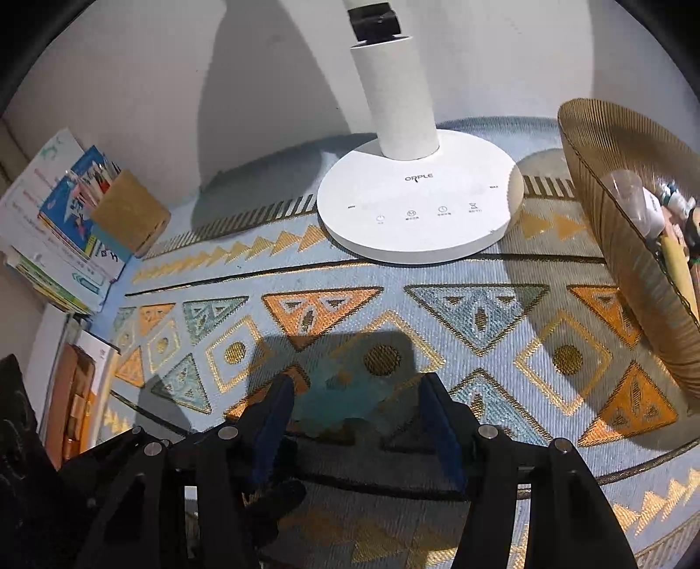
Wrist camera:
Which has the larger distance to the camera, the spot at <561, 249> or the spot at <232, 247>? the spot at <232, 247>
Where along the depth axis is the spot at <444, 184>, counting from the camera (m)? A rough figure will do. roughly 0.16 meters
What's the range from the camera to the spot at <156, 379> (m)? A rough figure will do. roughly 0.19 meters
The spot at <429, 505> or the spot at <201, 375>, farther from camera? the spot at <201, 375>
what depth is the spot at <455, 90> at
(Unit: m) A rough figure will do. roughly 0.18 meters
